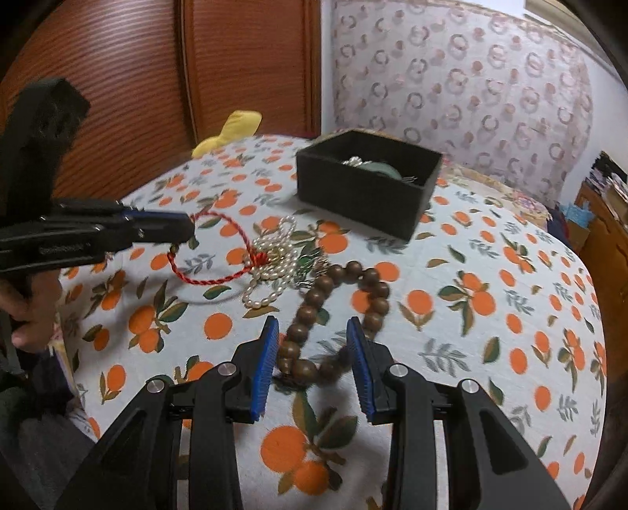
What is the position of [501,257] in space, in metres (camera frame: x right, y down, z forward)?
(0.198, -0.008, 0.196)

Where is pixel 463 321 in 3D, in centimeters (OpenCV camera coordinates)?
(11.1, 4.2, 15.0)

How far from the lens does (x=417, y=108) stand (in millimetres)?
1549

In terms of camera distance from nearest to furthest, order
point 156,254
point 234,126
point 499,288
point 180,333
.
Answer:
point 180,333, point 499,288, point 156,254, point 234,126

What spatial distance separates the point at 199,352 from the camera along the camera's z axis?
0.138m

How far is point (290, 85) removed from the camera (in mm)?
974

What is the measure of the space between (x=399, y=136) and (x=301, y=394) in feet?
7.259

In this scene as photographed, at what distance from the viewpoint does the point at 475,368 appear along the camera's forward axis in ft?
0.404

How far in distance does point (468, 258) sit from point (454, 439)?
0.187m

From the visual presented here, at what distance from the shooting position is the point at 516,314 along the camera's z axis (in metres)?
0.148

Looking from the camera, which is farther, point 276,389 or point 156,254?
point 156,254

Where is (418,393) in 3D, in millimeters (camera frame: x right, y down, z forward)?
(34, 41, 64)

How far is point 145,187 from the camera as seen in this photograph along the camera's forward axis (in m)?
0.318

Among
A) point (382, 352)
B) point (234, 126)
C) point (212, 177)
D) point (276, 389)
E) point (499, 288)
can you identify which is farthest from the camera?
point (234, 126)

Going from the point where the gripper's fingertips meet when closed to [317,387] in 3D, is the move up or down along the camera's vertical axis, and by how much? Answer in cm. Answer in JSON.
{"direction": "down", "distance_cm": 3.3}

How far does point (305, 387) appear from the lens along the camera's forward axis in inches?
4.91

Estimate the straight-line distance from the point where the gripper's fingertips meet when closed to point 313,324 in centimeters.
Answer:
2.1

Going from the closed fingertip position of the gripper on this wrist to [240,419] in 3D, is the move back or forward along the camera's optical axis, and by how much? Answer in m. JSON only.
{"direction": "back", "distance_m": 0.065}

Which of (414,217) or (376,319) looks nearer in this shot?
(376,319)

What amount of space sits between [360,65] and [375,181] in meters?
2.178

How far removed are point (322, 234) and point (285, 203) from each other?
0.068m

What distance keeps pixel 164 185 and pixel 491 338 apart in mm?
445

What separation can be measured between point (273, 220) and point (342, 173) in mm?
81

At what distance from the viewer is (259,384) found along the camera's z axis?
2.97 inches

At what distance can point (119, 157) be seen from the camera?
54.1 cm

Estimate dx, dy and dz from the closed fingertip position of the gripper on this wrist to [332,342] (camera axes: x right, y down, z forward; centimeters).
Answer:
(1.1, 1.2, 1.6)
